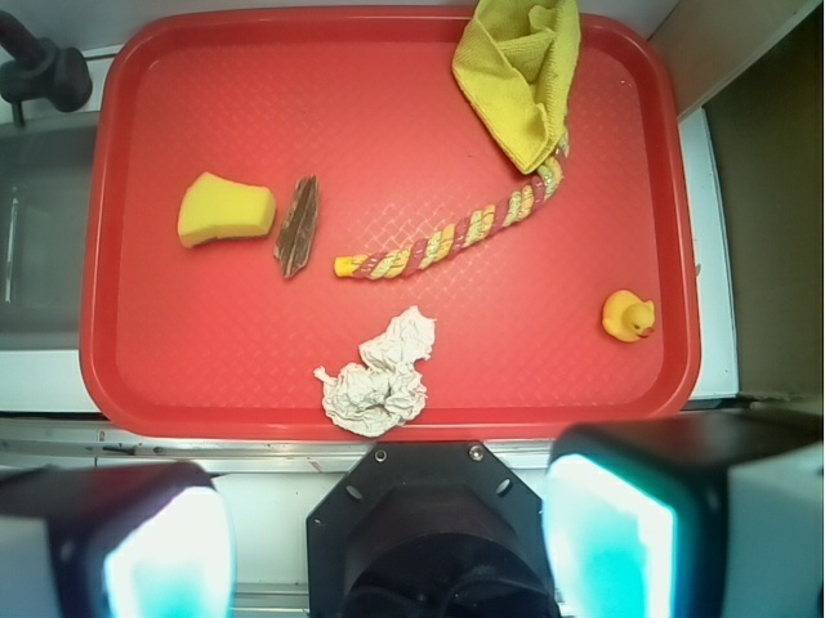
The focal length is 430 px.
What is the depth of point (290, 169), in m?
0.300
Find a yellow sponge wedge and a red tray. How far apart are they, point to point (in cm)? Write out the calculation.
Yellow sponge wedge: pixel (224, 209), depth ≈ 27.5 cm
Red tray: pixel (141, 321), depth ≈ 28.8 cm
Offset in the image plane ≈ 9.8 cm
Depth offset = 28.8 - 27.5 = 1.3 cm
Distance = sqrt(offset in the image plane^2 + depth offset^2) = sqrt(9.8^2 + 1.3^2) = 9.9 cm
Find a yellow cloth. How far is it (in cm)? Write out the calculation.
Location: (520, 71)
Edges: (460, 87), (570, 87)
Span in the image = 570 - 460 = 110 px
True span ≈ 7.6 cm
Depth = focal length * true span / span in the image = 430 * 7.6 / 110 = 29.7 cm
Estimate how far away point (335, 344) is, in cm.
28.9
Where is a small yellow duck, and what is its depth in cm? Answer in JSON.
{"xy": [627, 316], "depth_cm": 27.6}
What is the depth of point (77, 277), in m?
0.295
